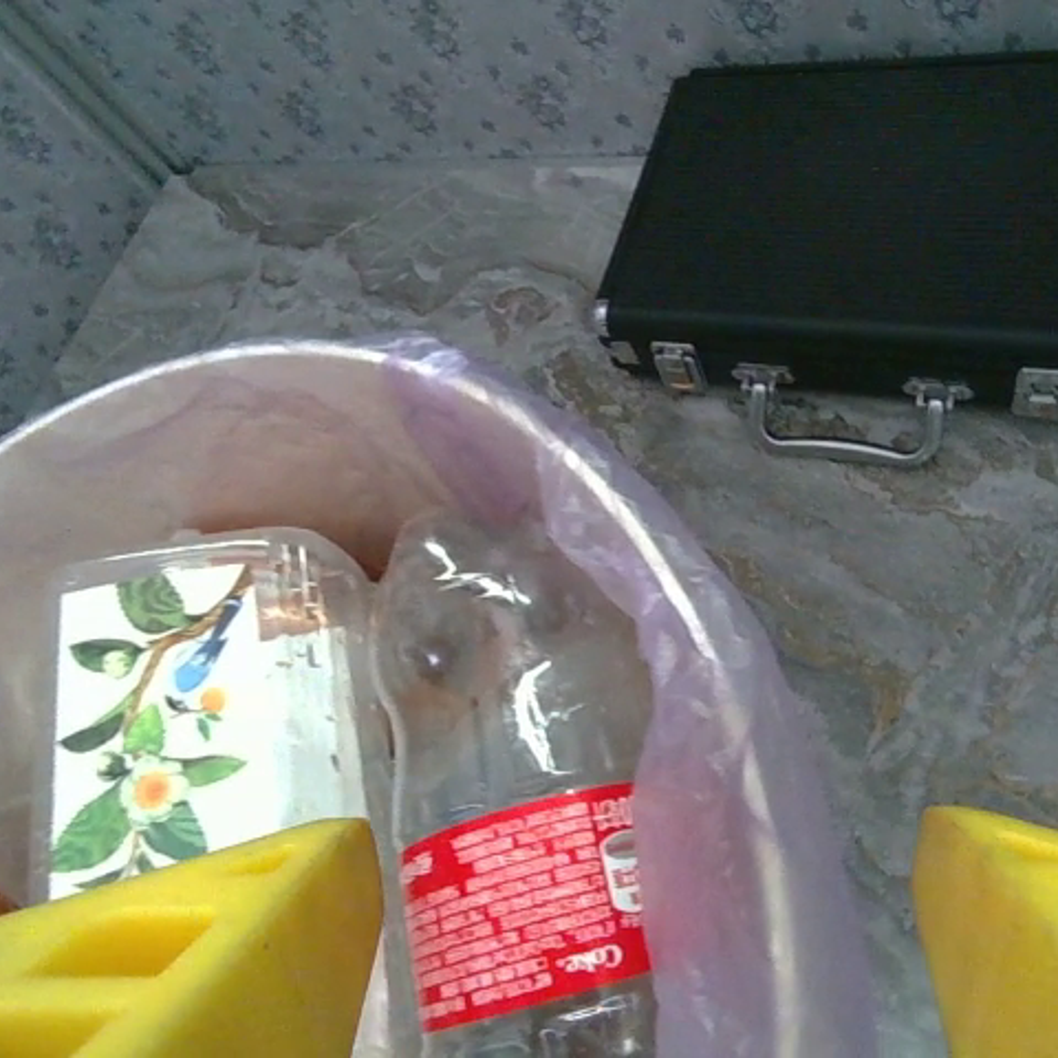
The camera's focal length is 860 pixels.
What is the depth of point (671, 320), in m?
0.475
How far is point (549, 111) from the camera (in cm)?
63.5
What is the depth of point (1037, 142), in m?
0.452
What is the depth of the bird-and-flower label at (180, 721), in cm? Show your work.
Actual span ≈ 3.8 cm
Endpoints: (53, 741), (266, 709)
Span in the image = √((266 - 53)² + (741 - 709)²) = 215 px
Distance from the camera = focal length × actual span / span in the image = 860 × 3.8 / 215 = 15.2 cm
